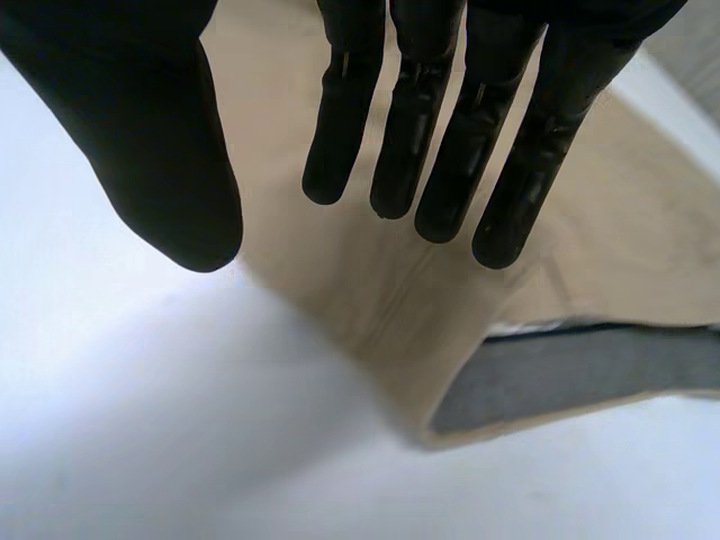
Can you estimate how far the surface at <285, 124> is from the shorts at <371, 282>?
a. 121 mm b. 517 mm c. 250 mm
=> a.
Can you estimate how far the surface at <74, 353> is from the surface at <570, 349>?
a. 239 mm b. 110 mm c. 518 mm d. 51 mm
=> a.
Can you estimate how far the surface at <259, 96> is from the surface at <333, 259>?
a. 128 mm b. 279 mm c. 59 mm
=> a.
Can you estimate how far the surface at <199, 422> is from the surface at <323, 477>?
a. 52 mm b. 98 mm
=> a.
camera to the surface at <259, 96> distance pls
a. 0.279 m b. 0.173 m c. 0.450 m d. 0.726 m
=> a.
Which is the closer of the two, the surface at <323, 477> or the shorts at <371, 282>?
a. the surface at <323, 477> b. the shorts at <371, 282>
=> a.
